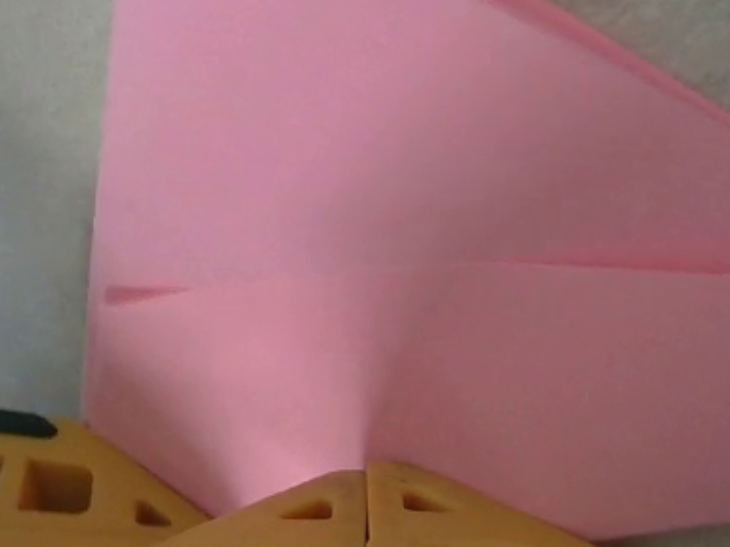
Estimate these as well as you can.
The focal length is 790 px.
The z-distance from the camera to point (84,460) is 0.124 metres.
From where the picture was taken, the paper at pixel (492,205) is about 0.069 metres away.
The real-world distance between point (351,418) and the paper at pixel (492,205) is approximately 0.035 metres.
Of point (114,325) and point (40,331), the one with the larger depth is point (40,331).
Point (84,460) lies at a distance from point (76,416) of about 0.023 metres.
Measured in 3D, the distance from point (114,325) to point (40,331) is 0.030 metres.
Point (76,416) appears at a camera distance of 0.145 metres.
